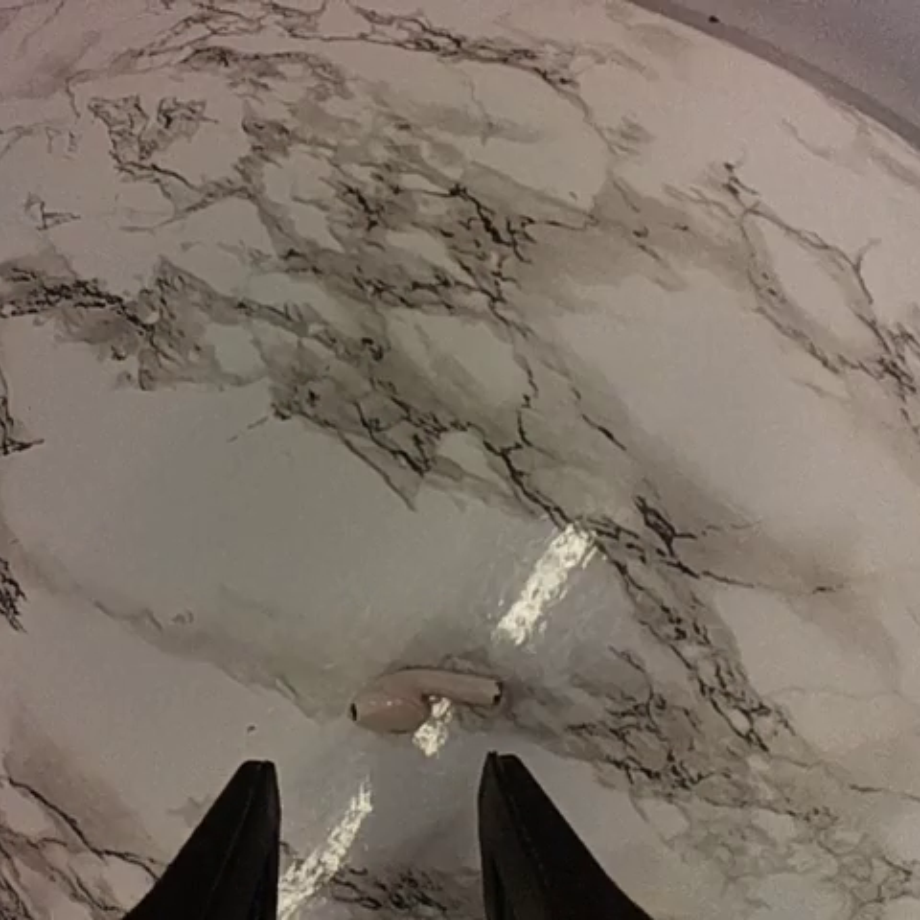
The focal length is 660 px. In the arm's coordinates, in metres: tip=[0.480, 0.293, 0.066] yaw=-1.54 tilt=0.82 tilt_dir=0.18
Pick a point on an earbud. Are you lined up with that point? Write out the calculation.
Earbud: at (393, 704)
Going straight down, the gripper lands at: (416, 756)
Offset right in the image ≈ -0.005 m
Offset up in the image ≈ 0.013 m
Image right, in the arm's axes = (cos(yaw), sin(yaw)) = (cos(-1.54), sin(-1.54)) = (0.031, -1.000)
Image up, in the arm's axes = (-sin(yaw), cos(yaw)) = (1.000, 0.031)
Move = offset right × image right + offset up × image up = -0.005 × (0.031, -1.000) + 0.013 × (1.000, 0.031) = (0.013, 0.005) m
Goal = tip + move = (0.480, 0.293) + (0.013, 0.005) = (0.493, 0.298) m
Length of the move = √(0.013² + 0.005²) = 0.014 m
Lined up (within 0.02 m)? 0.014 < 0.02, so yes
